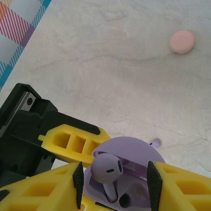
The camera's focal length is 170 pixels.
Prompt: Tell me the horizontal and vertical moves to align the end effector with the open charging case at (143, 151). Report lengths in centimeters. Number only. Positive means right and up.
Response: (+1.6, +0.6)

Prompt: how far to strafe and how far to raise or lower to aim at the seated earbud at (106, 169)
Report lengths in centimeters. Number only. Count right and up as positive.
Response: (-0.4, +0.3)

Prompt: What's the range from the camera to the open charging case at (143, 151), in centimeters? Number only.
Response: 9.8

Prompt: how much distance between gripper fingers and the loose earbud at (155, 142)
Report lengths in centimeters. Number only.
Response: 27.2

